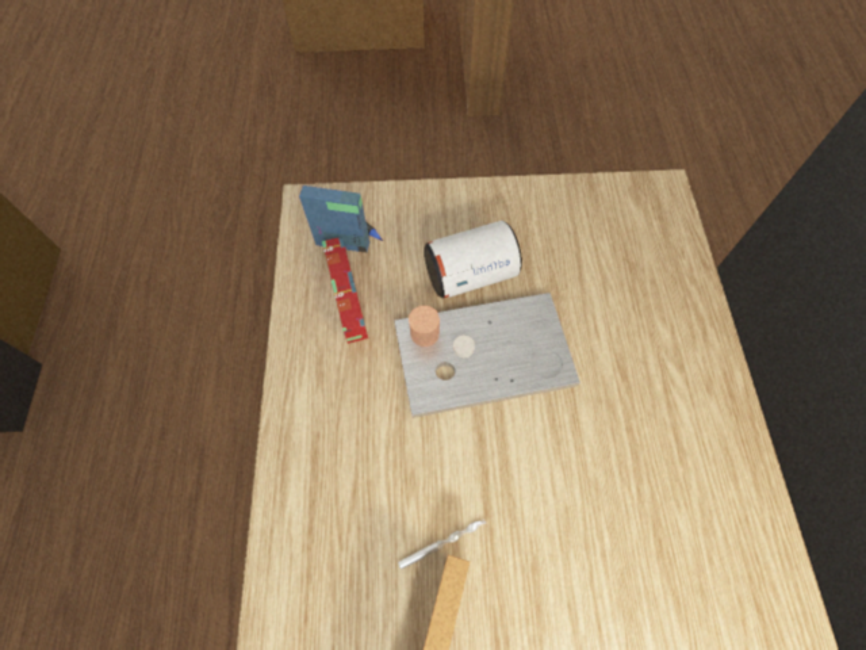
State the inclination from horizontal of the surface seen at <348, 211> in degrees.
90
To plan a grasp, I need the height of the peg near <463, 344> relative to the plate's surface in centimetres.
1.0
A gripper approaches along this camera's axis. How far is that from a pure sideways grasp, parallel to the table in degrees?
63
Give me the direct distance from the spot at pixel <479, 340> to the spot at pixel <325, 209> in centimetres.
25.1
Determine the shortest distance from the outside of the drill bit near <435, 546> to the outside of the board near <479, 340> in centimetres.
12.6
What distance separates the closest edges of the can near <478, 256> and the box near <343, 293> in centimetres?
9.6
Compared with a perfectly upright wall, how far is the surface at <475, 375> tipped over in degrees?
90
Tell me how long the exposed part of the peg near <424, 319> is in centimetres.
3.8
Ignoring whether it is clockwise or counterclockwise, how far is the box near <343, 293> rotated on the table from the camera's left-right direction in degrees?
74
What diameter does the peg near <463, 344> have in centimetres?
2.6
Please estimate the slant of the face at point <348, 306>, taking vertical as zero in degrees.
90
